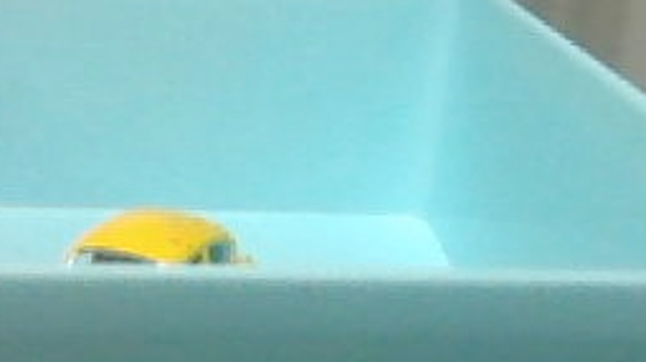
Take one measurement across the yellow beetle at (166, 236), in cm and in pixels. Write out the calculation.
Physical size ≈ 4.7 cm
Opposite edges: (79, 236), (234, 236)
Size in the image = 234 - 79 = 155 px
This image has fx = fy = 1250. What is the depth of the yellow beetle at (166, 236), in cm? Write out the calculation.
Distance = focal length × physical size / size in the image = 1250 × 4.7 / 155 = 37.9 cm
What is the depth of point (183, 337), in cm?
18.1
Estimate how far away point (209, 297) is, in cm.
17.9
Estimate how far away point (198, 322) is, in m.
0.180
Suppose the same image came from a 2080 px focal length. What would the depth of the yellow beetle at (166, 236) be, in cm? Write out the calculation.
Distance = focal length × physical size / size in the image = 2080 × 4.7 / 155 = 63.1 cm
